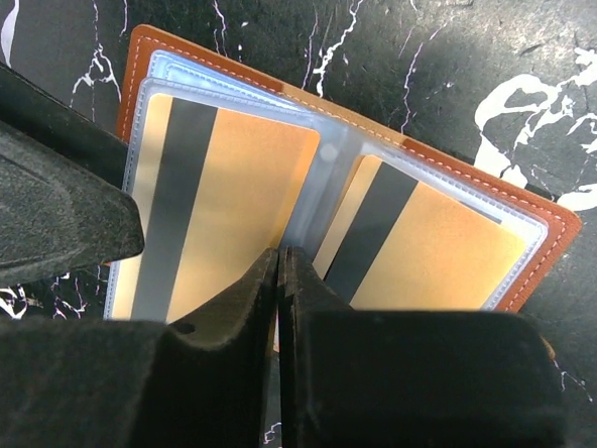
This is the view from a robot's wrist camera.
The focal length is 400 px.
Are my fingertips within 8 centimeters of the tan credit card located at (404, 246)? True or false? True
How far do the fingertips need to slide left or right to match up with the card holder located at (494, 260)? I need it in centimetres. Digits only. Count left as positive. -6.7
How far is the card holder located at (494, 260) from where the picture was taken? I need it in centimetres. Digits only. 12.1
